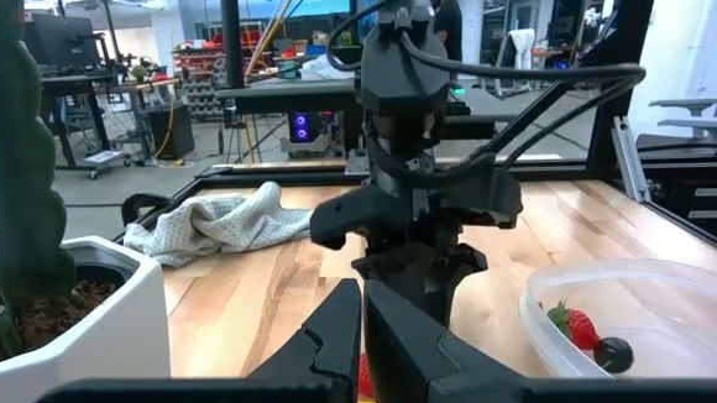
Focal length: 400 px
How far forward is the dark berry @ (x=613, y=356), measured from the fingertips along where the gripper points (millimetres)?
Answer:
Roughly 152 millimetres.
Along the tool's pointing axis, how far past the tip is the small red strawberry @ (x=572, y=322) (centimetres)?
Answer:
Roughly 19.4 centimetres.
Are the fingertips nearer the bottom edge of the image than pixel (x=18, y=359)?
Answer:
No.
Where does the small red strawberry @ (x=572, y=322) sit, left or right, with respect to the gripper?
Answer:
Right.
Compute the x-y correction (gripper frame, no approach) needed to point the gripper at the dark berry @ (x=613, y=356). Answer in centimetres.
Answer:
20.8 centimetres right, 14.0 centimetres down.
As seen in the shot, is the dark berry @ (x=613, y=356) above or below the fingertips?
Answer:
Below.
